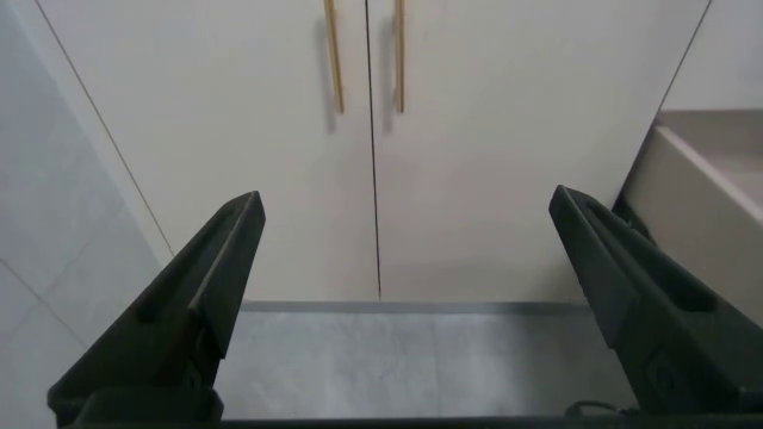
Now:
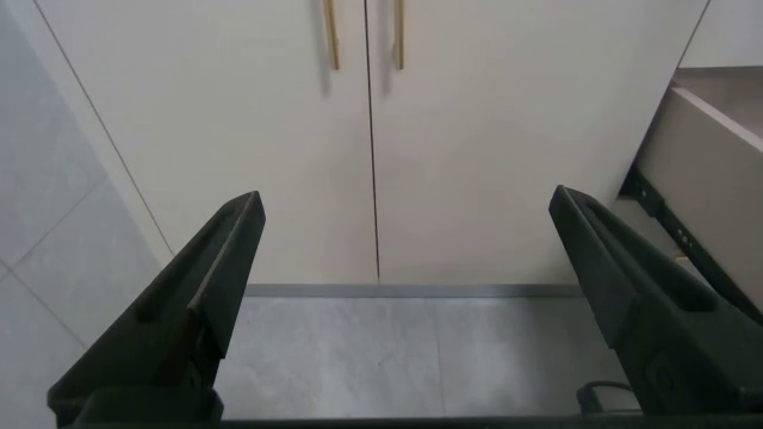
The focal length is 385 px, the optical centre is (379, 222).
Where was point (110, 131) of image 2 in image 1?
[128, 162]
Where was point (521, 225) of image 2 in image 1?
[515, 249]
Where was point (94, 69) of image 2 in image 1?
[116, 108]
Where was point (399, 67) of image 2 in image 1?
[401, 109]
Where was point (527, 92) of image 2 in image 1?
[519, 130]
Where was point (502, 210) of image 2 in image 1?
[497, 235]
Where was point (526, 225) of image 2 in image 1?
[520, 249]
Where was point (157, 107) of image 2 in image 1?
[173, 142]
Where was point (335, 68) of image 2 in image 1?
[340, 111]
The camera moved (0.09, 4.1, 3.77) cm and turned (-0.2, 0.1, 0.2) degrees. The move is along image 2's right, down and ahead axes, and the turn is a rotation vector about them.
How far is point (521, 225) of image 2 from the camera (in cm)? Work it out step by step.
Same point in image 1: (515, 249)
Lens distortion: small
Corrected for the turn = (515, 249) rotated by (0.2, -0.1, -0.2) degrees = (514, 247)
Parallax in y = 247 - 225 = 22 px
Pixels from centre = 247 - 222 = 25 px
Depth = (focal length * move down - pixels from centre * move ahead) / parallax = (385 * 4.1 - 25 * 3.77) / 22 = (1578.5 - 94.25) / 22 = 1484.25 / 22 = 67.5 cm
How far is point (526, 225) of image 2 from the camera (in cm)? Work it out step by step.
Same point in image 1: (520, 249)
Lens distortion: small
Corrected for the turn = (520, 249) rotated by (0.2, -0.1, -0.2) degrees = (519, 247)
Parallax in y = 247 - 225 = 22 px
Pixels from centre = 247 - 222 = 25 px
Depth = (focal length * move down - pixels from centre * move ahead) / parallax = (385 * 4.1 - 25 * 3.77) / 22 = (1578.5 - 94.25) / 22 = 1484.25 / 22 = 67.5 cm
